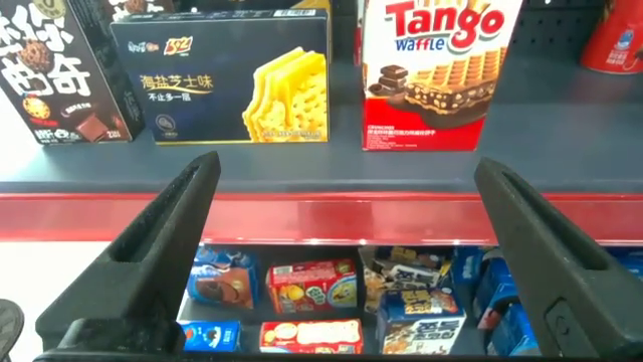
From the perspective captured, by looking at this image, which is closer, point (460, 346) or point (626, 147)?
point (626, 147)

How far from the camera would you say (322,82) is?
264 mm

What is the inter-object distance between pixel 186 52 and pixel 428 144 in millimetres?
206

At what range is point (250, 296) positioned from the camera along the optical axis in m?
0.571

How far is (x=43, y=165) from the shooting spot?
0.277m

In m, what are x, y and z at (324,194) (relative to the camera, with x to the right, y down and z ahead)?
(0.003, 0.008, 0.249)

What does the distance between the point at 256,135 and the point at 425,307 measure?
0.315 m

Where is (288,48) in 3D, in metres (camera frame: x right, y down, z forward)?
(-0.023, -0.100, 0.248)

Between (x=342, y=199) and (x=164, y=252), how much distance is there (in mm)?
176

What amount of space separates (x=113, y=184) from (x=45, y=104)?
10.2 centimetres

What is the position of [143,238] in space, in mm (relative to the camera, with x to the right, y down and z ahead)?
(-45, 14, 85)

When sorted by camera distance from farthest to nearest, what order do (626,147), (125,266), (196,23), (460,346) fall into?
(460,346) → (626,147) → (196,23) → (125,266)

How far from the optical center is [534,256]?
87 mm

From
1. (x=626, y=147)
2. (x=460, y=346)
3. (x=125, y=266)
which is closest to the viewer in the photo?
(x=125, y=266)

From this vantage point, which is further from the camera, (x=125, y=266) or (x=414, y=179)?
(x=414, y=179)

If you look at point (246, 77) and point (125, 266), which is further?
point (246, 77)

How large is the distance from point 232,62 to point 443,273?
0.411 meters

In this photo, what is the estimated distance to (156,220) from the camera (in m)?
0.091

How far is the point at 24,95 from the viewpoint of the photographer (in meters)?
0.275

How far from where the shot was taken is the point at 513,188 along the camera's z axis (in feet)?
0.334

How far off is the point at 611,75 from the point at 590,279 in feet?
1.542

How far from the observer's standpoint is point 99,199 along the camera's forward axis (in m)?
0.250

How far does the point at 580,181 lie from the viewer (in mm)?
251
